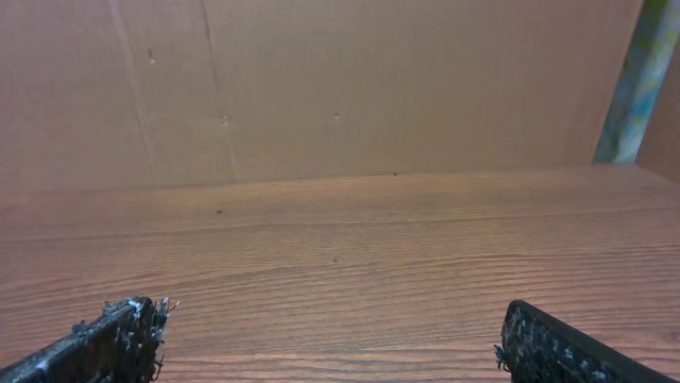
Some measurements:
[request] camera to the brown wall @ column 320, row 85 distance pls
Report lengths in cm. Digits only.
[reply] 57.4
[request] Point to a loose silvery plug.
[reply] not found
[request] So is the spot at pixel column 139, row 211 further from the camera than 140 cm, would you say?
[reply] no
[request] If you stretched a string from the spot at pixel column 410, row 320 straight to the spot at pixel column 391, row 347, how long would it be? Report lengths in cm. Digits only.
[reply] 3.6
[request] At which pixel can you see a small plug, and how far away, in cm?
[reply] not in view
